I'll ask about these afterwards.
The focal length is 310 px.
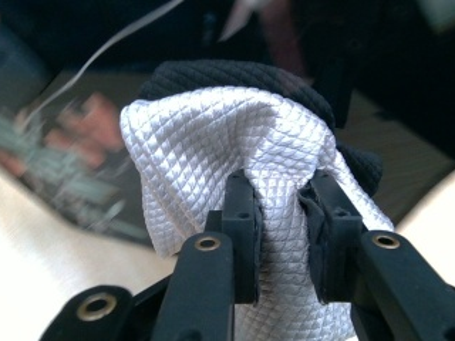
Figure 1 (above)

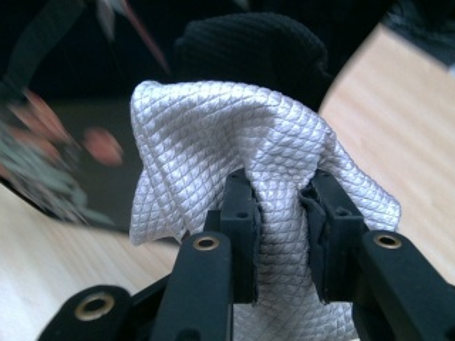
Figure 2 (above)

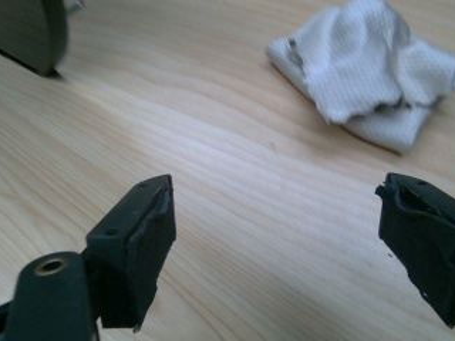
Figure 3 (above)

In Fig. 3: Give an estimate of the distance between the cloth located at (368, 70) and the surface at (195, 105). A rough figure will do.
10 cm
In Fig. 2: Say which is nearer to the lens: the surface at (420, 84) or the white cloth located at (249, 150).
the white cloth located at (249, 150)
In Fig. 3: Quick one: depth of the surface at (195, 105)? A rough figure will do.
20 cm
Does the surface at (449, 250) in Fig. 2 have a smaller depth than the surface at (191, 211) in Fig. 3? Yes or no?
no
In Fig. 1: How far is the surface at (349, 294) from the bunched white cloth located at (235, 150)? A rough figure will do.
5 cm
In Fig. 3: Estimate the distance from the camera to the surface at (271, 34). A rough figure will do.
23 cm
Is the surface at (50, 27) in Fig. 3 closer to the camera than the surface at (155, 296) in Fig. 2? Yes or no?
no
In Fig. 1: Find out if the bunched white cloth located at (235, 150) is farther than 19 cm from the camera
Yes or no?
no
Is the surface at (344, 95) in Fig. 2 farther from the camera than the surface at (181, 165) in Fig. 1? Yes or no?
yes
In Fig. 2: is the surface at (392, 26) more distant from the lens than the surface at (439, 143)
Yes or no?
yes
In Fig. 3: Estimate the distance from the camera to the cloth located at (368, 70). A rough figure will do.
16 cm
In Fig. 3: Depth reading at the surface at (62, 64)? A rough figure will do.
24 cm
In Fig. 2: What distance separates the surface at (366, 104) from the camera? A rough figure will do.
30 cm
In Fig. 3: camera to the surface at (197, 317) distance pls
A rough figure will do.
13 cm
